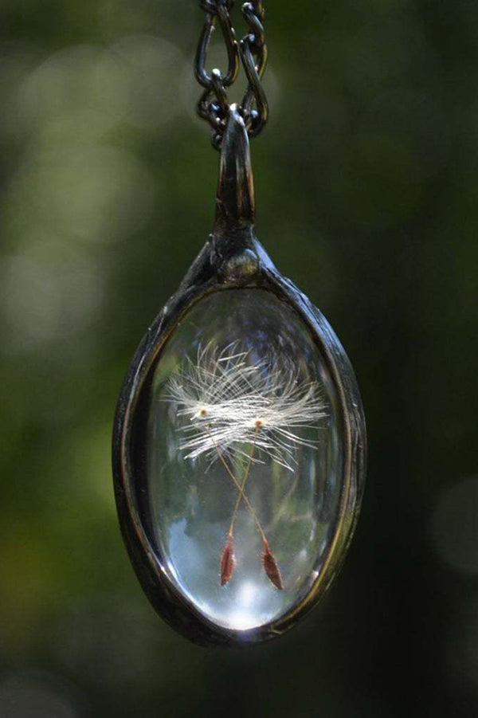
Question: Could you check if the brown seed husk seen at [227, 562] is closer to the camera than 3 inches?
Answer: Nope

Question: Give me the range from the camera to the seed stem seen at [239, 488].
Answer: Approximately 5.1 inches

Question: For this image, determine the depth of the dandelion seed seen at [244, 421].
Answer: Approximately 5.2 inches

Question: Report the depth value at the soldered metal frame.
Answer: Approximately 5.2 inches

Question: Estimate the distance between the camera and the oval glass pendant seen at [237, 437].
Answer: Approximately 5.2 inches

